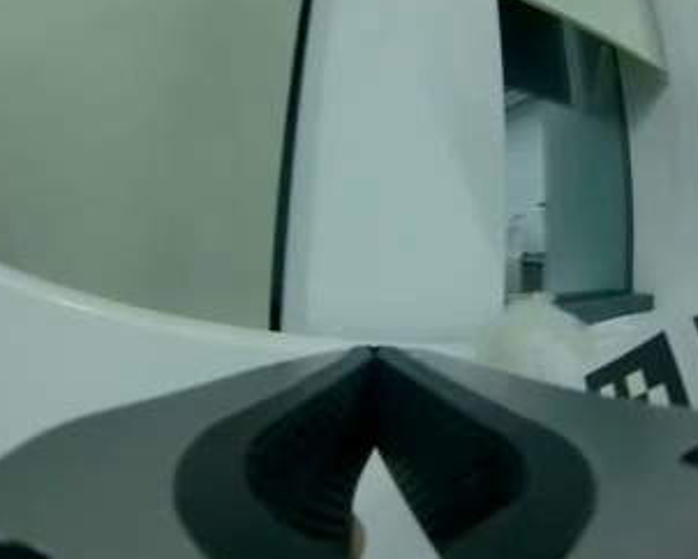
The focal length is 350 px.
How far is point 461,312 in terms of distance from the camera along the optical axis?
1.096 feet

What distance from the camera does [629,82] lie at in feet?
2.617

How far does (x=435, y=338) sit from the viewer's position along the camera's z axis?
32.9 cm

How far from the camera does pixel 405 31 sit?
0.908 ft

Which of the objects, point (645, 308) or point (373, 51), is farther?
point (645, 308)

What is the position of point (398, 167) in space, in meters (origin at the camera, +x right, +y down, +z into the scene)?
(0.044, -0.098, 0.295)

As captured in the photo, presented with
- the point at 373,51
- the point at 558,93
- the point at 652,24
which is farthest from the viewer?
the point at 558,93

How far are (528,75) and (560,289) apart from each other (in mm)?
801

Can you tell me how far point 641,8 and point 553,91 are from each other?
402 millimetres

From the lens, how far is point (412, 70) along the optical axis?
28.5cm

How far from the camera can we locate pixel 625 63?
793 millimetres

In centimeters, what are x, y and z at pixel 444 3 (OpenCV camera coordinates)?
(10.0, -28.9, 28.3)

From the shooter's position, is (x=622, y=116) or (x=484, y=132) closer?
(x=484, y=132)

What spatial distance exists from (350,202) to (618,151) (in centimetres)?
113.0

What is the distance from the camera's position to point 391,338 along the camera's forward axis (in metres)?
0.316

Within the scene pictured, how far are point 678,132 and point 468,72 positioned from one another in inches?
37.10

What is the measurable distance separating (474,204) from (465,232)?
0.030 meters

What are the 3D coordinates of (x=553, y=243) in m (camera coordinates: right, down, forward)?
(0.786, -0.106, 1.219)

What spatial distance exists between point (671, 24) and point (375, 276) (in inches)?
48.45

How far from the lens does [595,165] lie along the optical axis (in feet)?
3.267

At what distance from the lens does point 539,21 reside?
87.4 centimetres

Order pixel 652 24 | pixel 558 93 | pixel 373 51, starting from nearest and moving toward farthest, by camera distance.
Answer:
pixel 373 51 → pixel 652 24 → pixel 558 93

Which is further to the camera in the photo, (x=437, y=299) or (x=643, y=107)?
(x=643, y=107)
